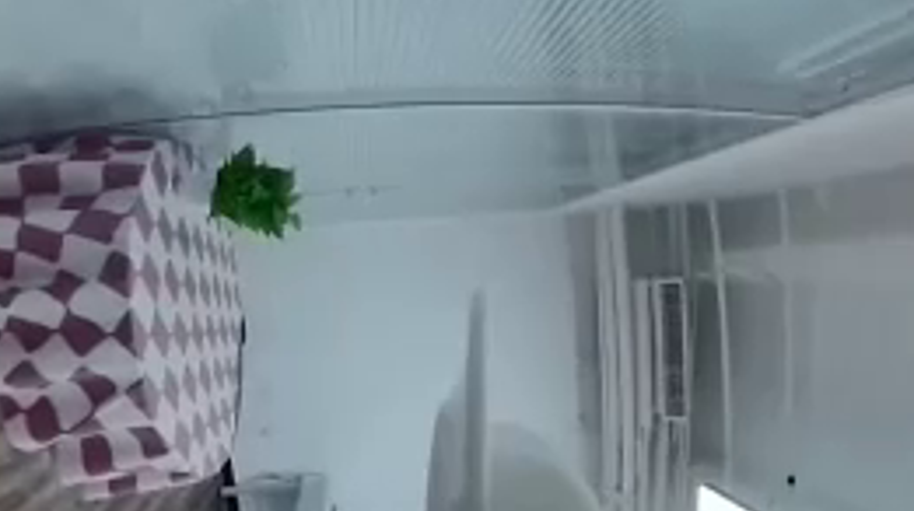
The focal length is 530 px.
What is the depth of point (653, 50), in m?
0.94
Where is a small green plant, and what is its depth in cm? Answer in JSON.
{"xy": [257, 194], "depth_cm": 104.0}
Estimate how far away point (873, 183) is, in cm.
212.6
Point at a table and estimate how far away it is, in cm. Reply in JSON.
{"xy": [64, 299], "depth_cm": 78.3}
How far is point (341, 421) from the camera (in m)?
3.60
